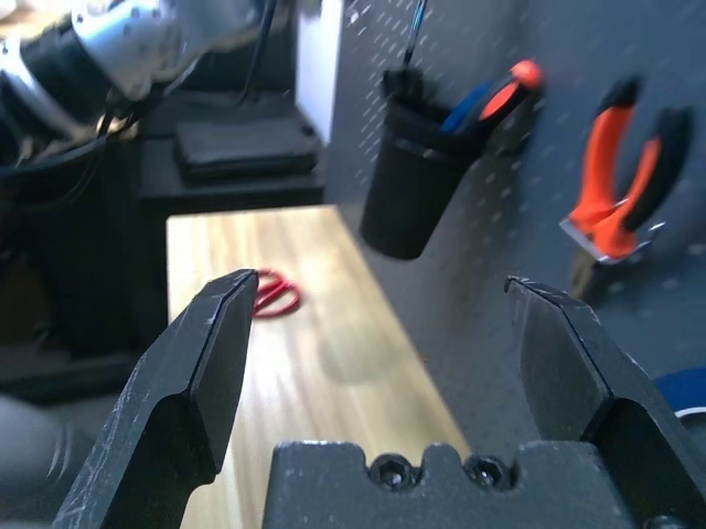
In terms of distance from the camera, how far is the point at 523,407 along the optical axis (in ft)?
1.225

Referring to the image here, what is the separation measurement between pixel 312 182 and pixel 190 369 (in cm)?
106.7

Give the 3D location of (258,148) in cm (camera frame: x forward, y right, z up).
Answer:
(110.2, -21.7, 29.2)

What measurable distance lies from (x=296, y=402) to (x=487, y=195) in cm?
29.3

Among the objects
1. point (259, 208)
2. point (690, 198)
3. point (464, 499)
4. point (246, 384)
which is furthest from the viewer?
point (259, 208)

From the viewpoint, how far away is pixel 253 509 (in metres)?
0.386

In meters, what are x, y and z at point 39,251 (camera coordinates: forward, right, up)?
(0.948, -0.666, 0.026)

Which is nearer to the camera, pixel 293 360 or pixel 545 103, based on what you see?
pixel 545 103

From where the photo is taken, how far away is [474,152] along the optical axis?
1.029 ft

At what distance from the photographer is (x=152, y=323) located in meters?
0.993

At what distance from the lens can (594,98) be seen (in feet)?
0.905

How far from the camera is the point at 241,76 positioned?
1.560m

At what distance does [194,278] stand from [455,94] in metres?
0.416

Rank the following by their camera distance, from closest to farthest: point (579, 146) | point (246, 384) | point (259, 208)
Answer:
1. point (579, 146)
2. point (246, 384)
3. point (259, 208)

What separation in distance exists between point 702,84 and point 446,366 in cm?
34.9

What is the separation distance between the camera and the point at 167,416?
78 millimetres

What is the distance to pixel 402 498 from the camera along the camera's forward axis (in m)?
0.054

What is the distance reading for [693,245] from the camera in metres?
0.228

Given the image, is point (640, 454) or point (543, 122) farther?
point (543, 122)

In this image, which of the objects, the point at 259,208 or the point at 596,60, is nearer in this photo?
the point at 596,60

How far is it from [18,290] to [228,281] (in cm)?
162.8

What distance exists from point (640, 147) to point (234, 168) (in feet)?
3.056

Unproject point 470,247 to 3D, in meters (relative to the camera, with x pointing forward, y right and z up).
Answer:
(0.424, 0.122, 0.016)
